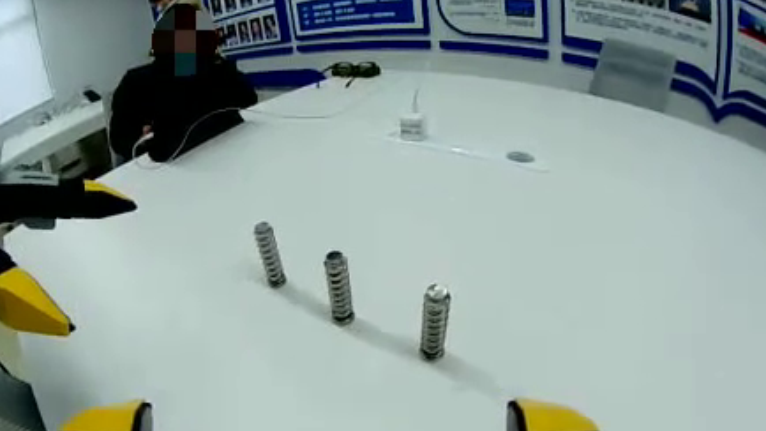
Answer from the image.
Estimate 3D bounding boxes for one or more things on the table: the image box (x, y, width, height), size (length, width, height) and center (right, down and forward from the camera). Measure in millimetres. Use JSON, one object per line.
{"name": "metal spring", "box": [420, 284, 32, 76], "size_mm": [15, 9, 56], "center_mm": [33, 69, 220]}
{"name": "metal spring", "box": [325, 251, 30, 74], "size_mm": [16, 9, 57], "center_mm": [-29, 53, 253]}

